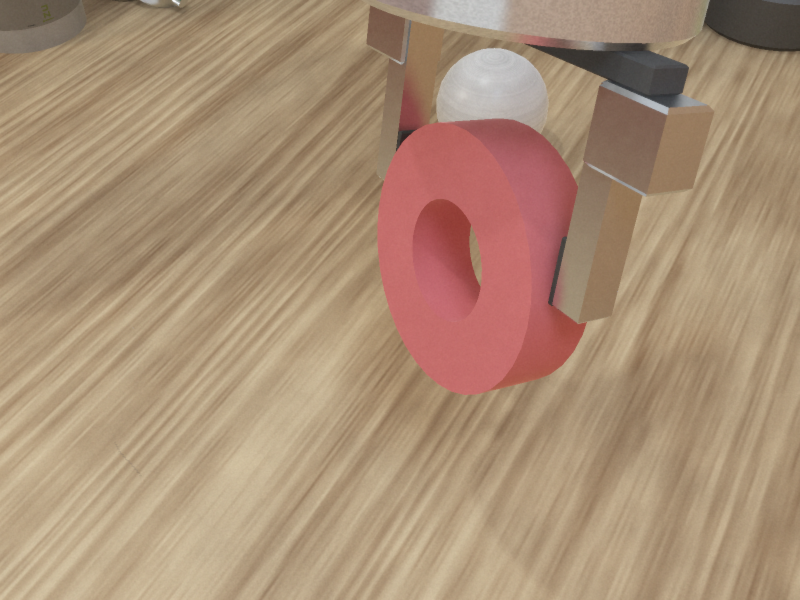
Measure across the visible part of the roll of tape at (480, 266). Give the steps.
Physical size ≈ 6.7 cm
Endpoints: (471, 120), (489, 390)
Size in the image = sqrt((489 - 471)^2 + (390 - 120)^2) = 271 px
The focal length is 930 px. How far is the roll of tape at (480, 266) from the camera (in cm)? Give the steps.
Distance = focal length * physical size / size in the image = 930 * 6.7 / 271 = 23.0 cm
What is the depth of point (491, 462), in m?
0.339
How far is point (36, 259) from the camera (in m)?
0.424
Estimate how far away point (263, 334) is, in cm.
38.7
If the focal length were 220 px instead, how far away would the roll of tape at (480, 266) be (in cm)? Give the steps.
Distance = focal length * physical size / size in the image = 220 * 6.7 / 271 = 5.4 cm
